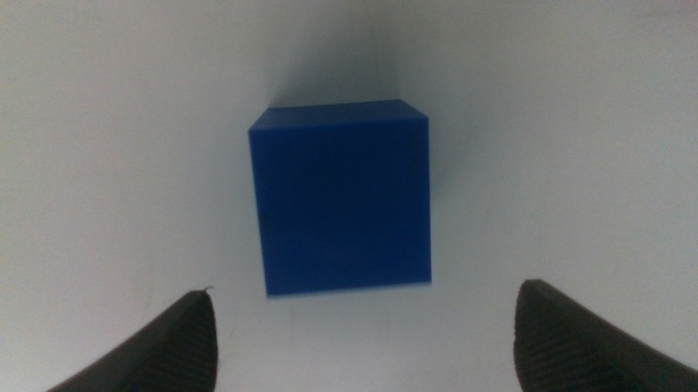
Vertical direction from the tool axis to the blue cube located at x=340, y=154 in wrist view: up
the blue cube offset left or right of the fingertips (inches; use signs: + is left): 0.3
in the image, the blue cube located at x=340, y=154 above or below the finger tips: above
